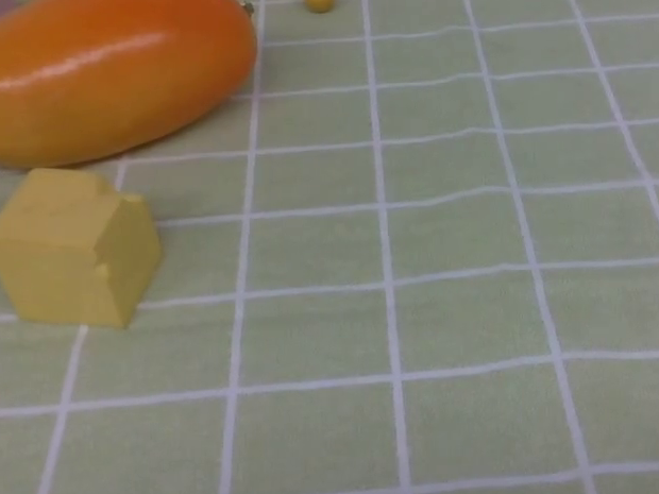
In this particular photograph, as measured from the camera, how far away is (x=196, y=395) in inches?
10.88

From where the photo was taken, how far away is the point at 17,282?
0.966ft

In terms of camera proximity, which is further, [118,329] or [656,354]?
[118,329]

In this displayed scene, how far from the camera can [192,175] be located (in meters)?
0.352

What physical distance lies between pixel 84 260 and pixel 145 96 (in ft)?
0.280

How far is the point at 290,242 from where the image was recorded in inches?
12.62

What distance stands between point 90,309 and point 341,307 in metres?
0.074

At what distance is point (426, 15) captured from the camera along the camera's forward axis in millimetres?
422

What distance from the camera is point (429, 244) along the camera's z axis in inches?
12.32

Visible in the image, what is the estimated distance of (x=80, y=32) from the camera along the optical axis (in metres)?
0.339

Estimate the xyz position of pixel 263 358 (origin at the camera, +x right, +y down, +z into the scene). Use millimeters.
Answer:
(-19, 33, 284)

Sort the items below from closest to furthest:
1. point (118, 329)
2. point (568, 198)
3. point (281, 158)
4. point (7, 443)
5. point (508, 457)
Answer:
point (508, 457) < point (7, 443) < point (118, 329) < point (568, 198) < point (281, 158)

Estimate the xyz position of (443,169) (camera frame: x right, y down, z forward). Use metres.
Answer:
(0.041, -0.028, 0.342)

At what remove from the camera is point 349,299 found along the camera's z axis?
299 mm

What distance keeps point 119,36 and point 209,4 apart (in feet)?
0.118

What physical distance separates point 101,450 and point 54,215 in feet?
0.230

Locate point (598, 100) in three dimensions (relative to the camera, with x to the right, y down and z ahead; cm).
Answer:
(10.3, -5.7, 36.3)

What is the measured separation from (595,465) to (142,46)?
0.680 ft

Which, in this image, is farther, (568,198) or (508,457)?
(568,198)

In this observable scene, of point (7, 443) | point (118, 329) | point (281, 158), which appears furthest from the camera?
point (281, 158)

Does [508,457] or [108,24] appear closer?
[508,457]

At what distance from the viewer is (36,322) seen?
0.304 meters
